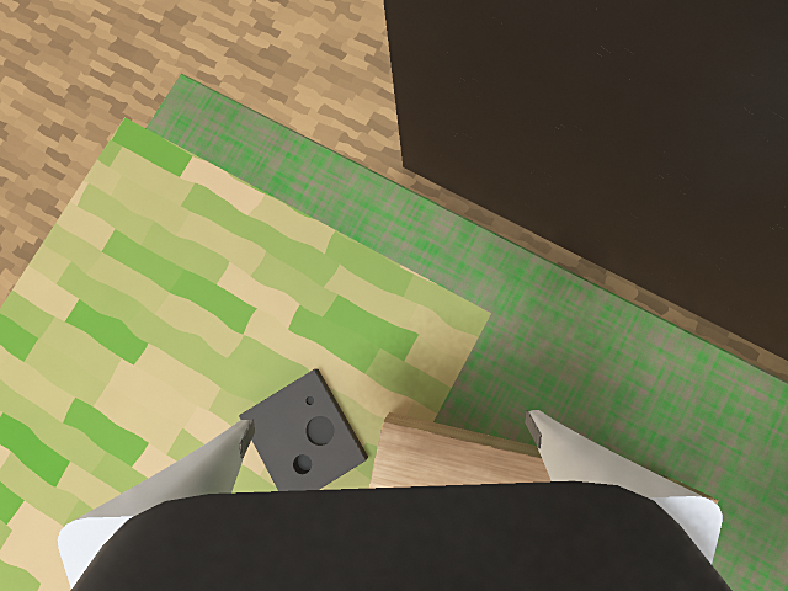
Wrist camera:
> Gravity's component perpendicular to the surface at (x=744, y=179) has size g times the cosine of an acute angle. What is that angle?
90 degrees
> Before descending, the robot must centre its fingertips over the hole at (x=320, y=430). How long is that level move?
3 inches
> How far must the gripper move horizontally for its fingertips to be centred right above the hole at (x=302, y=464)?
3 inches
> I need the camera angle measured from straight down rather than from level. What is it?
9 degrees
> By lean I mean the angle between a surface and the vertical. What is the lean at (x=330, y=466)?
90 degrees
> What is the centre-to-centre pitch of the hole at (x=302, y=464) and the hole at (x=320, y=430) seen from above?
1 inch
